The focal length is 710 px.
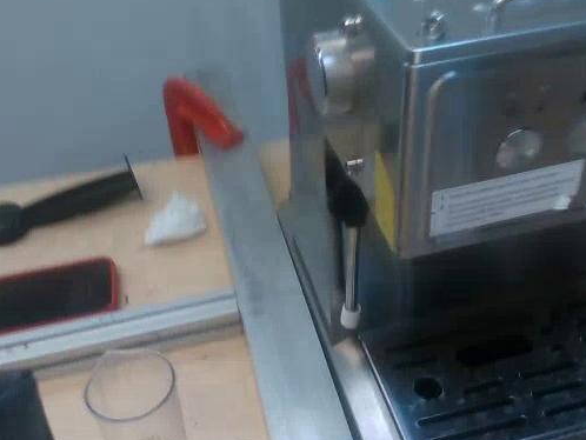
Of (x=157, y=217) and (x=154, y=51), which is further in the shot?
(x=154, y=51)

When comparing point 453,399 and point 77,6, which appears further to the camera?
point 77,6

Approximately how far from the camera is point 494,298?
52.6 centimetres

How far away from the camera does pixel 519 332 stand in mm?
503

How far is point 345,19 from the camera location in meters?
0.335

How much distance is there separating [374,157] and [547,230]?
22.3 centimetres

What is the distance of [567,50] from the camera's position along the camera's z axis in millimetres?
273

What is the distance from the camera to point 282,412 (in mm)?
470

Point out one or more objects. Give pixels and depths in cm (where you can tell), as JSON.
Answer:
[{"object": "aluminium beam", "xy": [275, 335], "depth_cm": 52.1}, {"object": "espresso machine", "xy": [487, 180], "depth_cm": 30.2}, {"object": "wooden table", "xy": [222, 412], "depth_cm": 53.3}, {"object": "measuring glass", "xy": [144, 422]}]

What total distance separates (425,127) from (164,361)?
0.756 feet

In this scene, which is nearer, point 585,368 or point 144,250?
point 585,368

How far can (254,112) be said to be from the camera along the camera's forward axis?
0.871 m

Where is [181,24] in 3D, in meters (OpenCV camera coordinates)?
(-0.121, -0.213, 0.792)

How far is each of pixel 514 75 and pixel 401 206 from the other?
0.228ft

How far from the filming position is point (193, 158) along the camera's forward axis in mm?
789

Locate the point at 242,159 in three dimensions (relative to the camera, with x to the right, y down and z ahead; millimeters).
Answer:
(-49, -59, 697)

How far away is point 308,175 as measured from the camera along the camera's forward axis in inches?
19.20

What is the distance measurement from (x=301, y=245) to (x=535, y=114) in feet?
0.996
